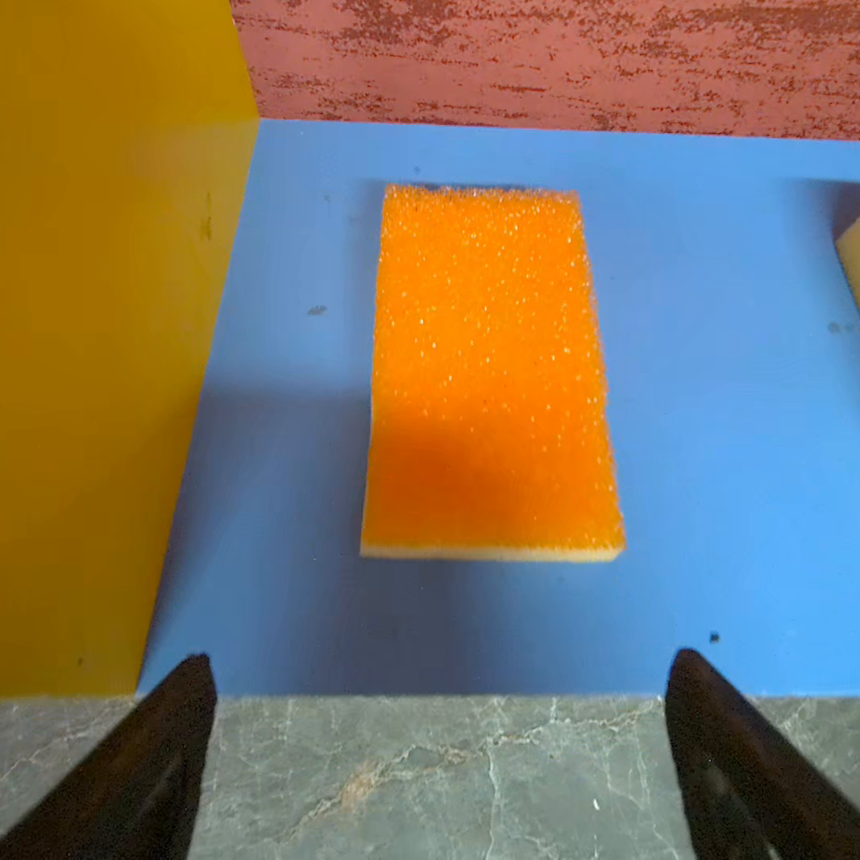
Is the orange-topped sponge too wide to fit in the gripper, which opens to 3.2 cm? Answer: Yes
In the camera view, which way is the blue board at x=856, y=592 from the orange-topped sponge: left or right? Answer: right
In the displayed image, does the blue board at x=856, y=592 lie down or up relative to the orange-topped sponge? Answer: down
